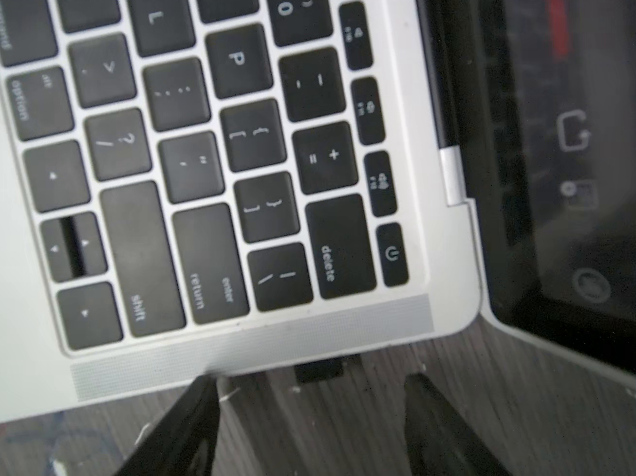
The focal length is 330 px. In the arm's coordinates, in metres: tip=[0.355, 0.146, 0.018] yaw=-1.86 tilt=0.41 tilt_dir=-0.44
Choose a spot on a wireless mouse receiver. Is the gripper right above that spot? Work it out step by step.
Wireless mouse receiver: at (318, 370)
Spot straight below the gripper: (318, 382)
Offset right in the picture ≈ 0.000 m
Offset up in the picture ≈ 0.003 m
Picture right, in the arm's axes = (cos(yaw), sin(yaw)) = (cos(-1.86), sin(-1.86)) = (-0.285, -0.958)
Picture up, in the arm's axes = (-sin(yaw), cos(yaw)) = (0.958, -0.285)
Move = offset right × picture right + offset up × picture up = 0.000 × (-0.285, -0.958) + 0.003 × (0.958, -0.285) = (0.003, -0.001) m
Goal = tip + move = (0.355, 0.146) + (0.003, -0.001) = (0.358, 0.145) m
Distance to move = √(0.003² + (-0.001)²) = 0.003 m
Lined up (within 0.02 m)? 0.003 < 0.02, so yes
